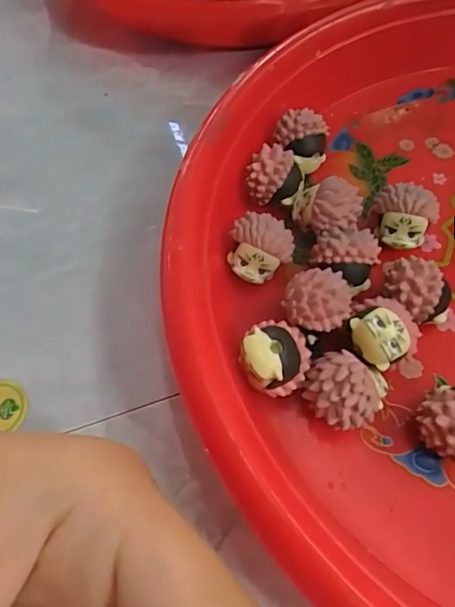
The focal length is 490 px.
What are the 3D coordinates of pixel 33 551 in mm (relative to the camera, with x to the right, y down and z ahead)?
(-32, 41, 81)

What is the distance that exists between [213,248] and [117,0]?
135 millimetres

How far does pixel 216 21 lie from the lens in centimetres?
20.0

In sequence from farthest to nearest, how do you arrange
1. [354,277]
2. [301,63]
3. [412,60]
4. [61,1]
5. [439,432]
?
[61,1], [412,60], [301,63], [354,277], [439,432]

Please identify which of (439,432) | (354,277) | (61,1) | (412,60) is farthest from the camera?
(61,1)

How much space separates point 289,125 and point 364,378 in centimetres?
9.3

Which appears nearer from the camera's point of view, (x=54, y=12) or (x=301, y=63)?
(x=301, y=63)

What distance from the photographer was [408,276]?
0.14 m

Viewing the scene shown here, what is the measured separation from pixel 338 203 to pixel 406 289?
34 mm

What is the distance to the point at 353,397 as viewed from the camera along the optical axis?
121mm

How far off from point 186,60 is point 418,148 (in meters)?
0.11

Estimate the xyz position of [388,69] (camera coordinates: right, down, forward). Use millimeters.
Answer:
(65, -95, 197)

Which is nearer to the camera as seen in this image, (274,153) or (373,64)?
(274,153)

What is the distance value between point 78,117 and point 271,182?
10.1 centimetres

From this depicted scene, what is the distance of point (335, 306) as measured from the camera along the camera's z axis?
0.428 ft

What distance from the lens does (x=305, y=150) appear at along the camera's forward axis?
0.17 m

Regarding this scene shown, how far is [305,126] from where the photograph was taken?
166 millimetres

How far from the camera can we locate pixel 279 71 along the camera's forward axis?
173 millimetres

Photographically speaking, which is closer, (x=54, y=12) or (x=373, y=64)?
(x=373, y=64)

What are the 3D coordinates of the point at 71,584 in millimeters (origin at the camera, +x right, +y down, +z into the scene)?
(-26, 46, 80)

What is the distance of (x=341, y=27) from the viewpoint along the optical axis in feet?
0.60

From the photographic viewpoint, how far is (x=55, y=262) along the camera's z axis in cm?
16.9

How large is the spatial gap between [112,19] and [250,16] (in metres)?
0.07
